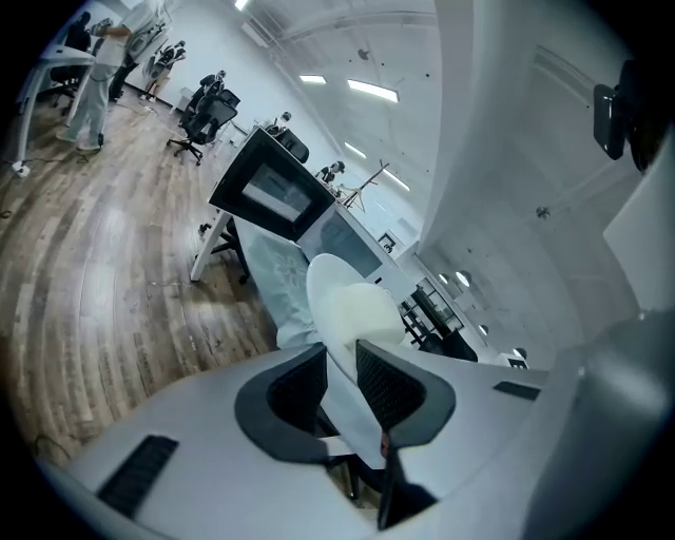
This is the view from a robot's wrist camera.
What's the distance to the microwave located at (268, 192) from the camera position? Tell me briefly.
It's roughly 43 cm from the lens.

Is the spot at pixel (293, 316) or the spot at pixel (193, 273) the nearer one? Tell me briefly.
the spot at pixel (293, 316)

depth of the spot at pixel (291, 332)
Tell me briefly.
The depth is 39 cm.

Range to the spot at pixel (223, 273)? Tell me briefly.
112 cm from the camera.

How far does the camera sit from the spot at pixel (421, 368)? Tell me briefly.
Maybe 7 cm.

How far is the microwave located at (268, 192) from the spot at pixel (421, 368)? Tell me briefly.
Around 52 cm.

